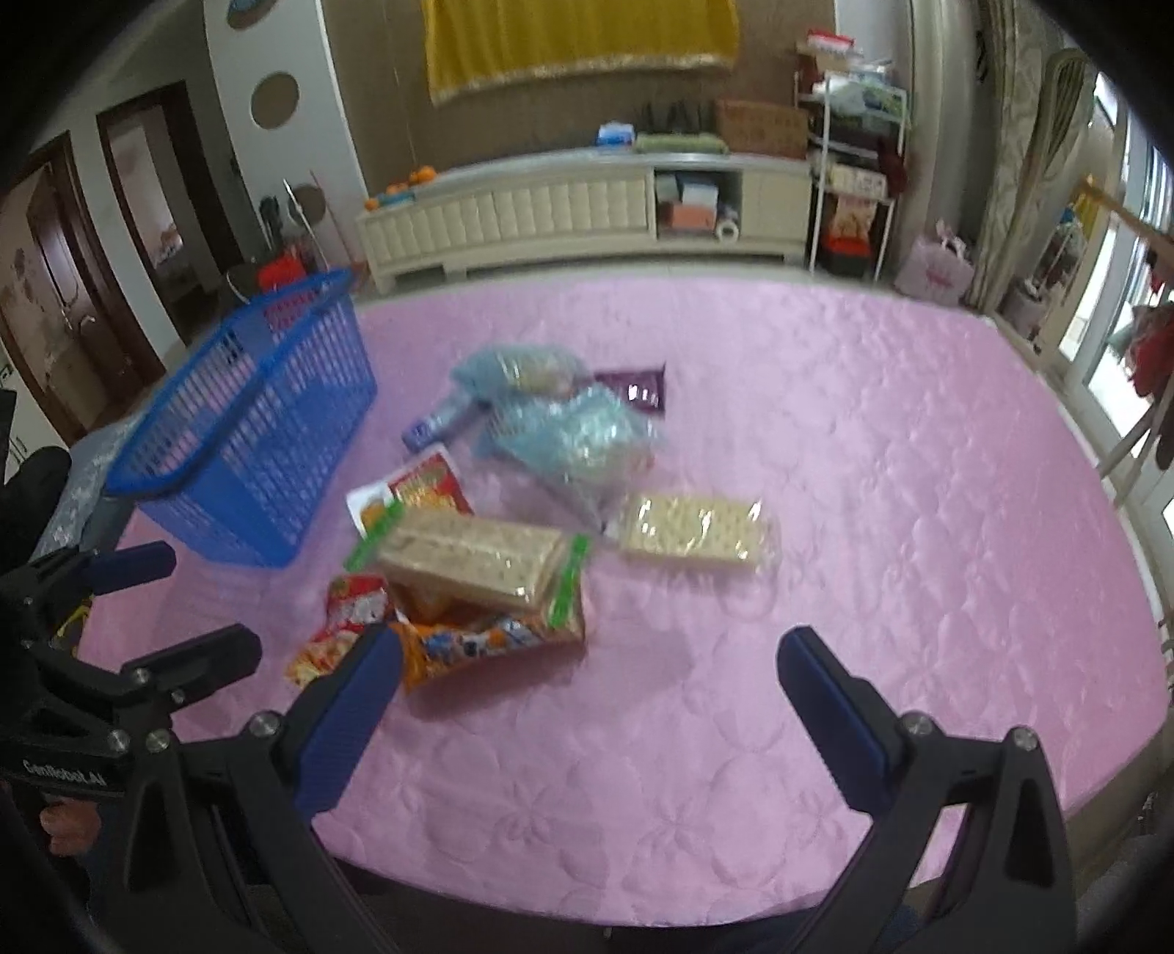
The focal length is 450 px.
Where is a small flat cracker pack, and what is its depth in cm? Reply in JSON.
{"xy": [693, 533], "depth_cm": 25.5}
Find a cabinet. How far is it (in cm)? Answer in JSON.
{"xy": [588, 206], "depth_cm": 129.1}
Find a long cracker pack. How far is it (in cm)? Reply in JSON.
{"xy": [473, 561], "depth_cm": 23.5}
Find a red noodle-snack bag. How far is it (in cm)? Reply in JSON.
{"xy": [345, 618], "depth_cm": 23.7}
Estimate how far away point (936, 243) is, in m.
1.026
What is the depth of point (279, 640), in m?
0.236
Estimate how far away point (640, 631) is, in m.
0.228
